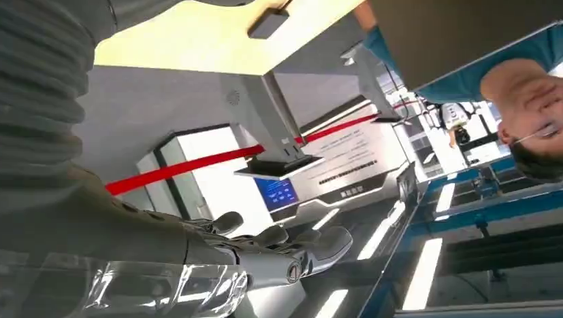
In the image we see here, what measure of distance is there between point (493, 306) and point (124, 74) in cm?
305.8

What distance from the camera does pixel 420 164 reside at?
18.353 feet

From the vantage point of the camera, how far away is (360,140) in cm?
610.9

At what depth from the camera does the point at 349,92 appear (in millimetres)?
5410

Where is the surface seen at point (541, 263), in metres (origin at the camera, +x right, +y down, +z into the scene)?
(2.385, 0.960, 2.682)

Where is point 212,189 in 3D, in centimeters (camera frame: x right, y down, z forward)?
(-82.2, 36.3, 351.7)

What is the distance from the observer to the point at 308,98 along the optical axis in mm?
4642

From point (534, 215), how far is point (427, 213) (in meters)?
1.267

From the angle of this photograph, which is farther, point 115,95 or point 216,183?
point 216,183

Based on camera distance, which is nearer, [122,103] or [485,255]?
[122,103]

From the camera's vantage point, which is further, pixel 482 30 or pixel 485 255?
pixel 485 255

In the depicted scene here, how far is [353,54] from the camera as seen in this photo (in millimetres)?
3639

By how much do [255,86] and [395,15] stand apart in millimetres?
1410

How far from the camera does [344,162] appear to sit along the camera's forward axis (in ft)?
19.579

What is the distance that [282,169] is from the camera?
59.23 inches

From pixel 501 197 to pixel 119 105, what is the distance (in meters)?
4.317

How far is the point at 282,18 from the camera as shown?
53.0 centimetres

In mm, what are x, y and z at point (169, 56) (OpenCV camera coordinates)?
(-196, -181, 513)

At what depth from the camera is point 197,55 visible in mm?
552

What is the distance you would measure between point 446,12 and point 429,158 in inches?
228.42

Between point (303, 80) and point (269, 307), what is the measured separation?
279.5cm

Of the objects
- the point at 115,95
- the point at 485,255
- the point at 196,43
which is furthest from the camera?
the point at 485,255

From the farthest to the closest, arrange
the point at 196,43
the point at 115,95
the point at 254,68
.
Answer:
1. the point at 115,95
2. the point at 254,68
3. the point at 196,43
